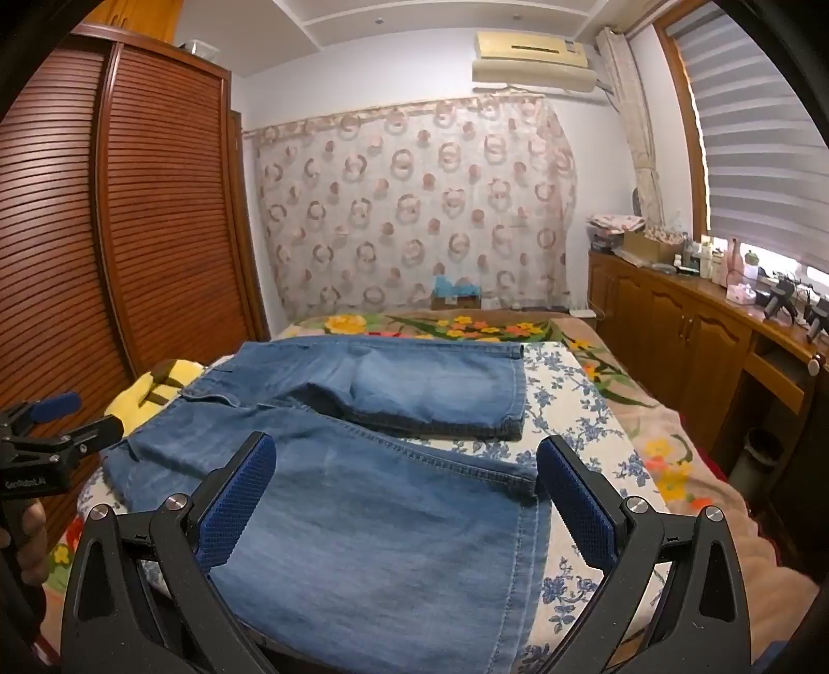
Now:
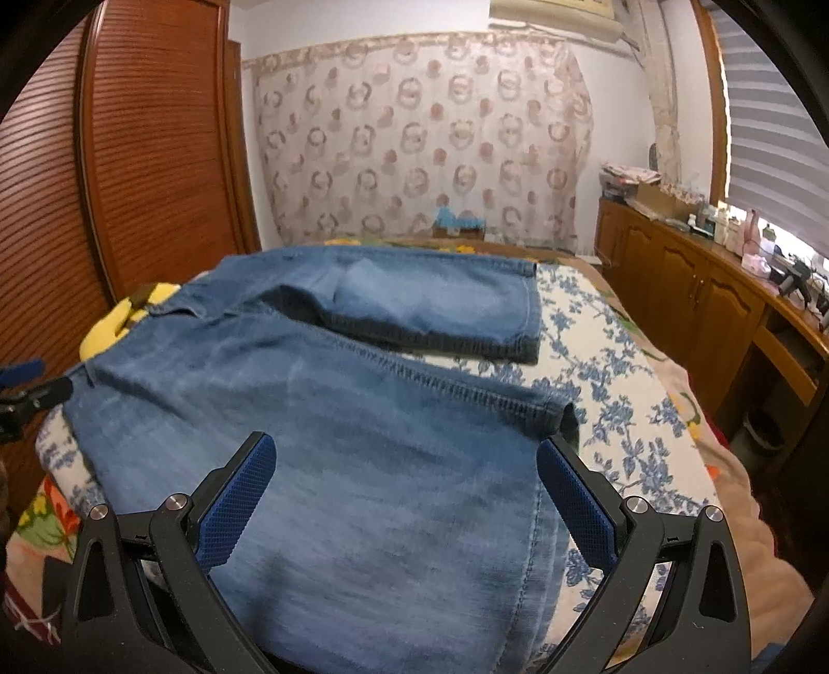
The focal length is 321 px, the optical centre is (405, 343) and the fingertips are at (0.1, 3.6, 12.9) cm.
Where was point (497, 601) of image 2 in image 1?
[489, 615]
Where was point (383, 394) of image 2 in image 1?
[398, 474]
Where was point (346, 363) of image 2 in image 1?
[368, 451]
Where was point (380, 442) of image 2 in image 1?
[398, 509]
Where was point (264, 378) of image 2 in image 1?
[303, 464]
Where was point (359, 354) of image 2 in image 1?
[377, 443]
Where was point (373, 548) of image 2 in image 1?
[398, 582]
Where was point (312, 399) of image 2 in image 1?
[344, 480]
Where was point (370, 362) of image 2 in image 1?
[387, 449]
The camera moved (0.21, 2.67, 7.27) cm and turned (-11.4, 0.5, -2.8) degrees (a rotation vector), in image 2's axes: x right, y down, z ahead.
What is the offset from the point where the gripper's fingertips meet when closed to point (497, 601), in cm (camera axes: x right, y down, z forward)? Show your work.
Same point in image 1: (489, 615)
Lens distortion: too large to triangulate
Depth by eye ~ 11.4 cm
Right of the camera ~ 4.5 cm
Down from the camera ~ 12.6 cm
Offset = (right, down, depth) - fingertips = (4.5, 12.6, 11.4) - (0.1, 3.6, 12.9) = (4.4, 9.0, -1.5) cm
Between the fingers? no
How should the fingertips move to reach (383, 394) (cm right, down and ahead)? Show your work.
Same point in image 1: (398, 474)
Lens distortion: too large to triangulate
Depth by eye ~ 22.1 cm
Right of the camera = (x - centre x) * depth / focal length = (383 - 405) * 22.1 / 321 = -1.5 cm
Down from the camera = (y - centre y) * depth / focal length = (394 - 343) * 22.1 / 321 = 3.5 cm
Offset = (right, down, depth) - fingertips = (-1.5, 3.5, 22.1) - (0.1, 3.6, 12.9) = (-1.6, -0.1, 9.2) cm
Between the fingers? no
